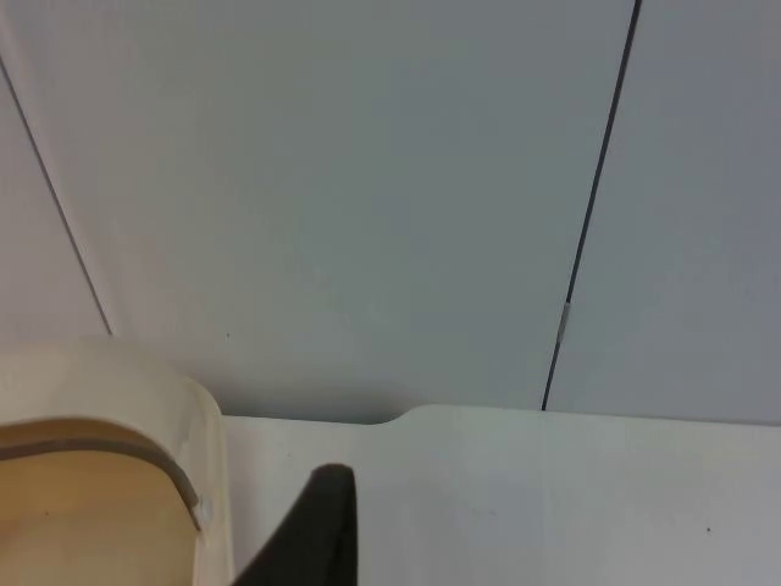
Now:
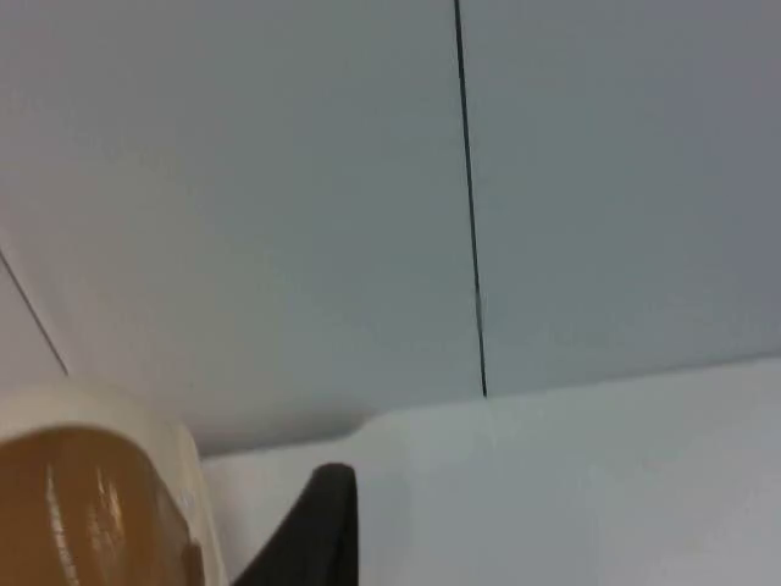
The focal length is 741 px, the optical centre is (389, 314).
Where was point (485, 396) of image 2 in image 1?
[545, 409]
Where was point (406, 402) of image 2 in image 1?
[456, 395]
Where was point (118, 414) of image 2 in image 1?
[144, 403]
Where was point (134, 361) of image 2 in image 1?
[170, 303]
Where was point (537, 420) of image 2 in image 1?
[598, 447]
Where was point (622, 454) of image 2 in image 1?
[689, 510]
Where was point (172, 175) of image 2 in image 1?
[247, 114]
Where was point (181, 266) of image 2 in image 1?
[238, 215]
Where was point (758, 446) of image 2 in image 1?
out of view
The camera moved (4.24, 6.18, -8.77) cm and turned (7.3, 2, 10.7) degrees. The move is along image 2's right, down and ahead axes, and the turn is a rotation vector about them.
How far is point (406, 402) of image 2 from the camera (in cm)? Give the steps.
In image 1: (456, 395)
Lens distortion: small
With the camera's turn undone = (456, 395) rotated by (-7.3, -2, -10.7) degrees = (454, 480)
Disparity in y = 480 - 402 = 78 px
Pixels from centre = 480 - 314 = 166 px
Depth = (focal length × move down - pixels from centre × move ahead) / disparity = (741 × 6.18 - 166 × (-8.77)) / 78 = (4579.38 - (-1455.82)) / 78 = 6035.2 / 78 = 77.4 cm
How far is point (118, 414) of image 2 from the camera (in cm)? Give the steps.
In image 1: (144, 403)
Lens distortion: small
With the camera's turn undone = (144, 403) rotated by (-7.3, -2, -10.7) degrees = (138, 551)
Disparity in y = 551 - 414 = 137 px
Pixels from centre = 551 - 314 = 237 px
Depth = (focal length × move down - pixels from centre × move ahead) / disparity = (741 × 6.18 - 237 × (-8.77)) / 137 = (4579.38 - (-2078.49)) / 137 = 6657.87 / 137 = 48.6 cm
